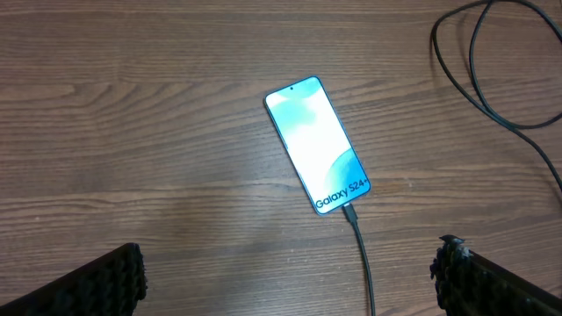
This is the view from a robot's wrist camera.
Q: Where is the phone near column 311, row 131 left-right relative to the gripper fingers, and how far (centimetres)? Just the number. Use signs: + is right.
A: +3.6
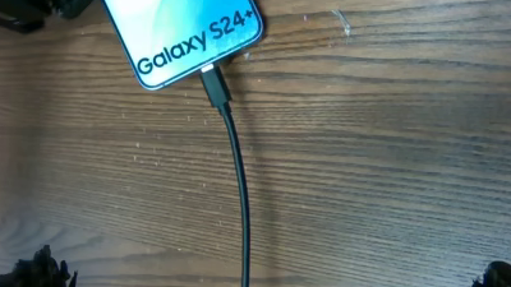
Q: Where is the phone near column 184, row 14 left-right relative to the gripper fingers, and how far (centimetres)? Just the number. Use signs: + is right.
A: -5.6
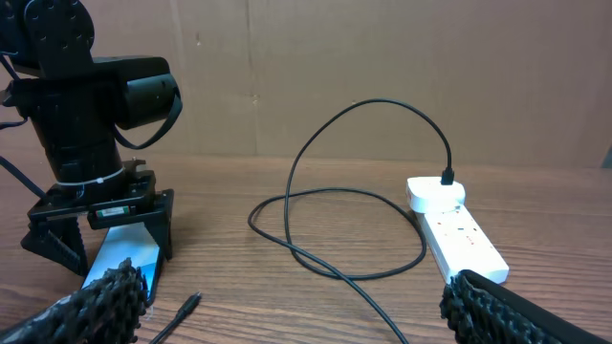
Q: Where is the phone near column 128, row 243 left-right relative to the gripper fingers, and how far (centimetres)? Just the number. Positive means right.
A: -20.3
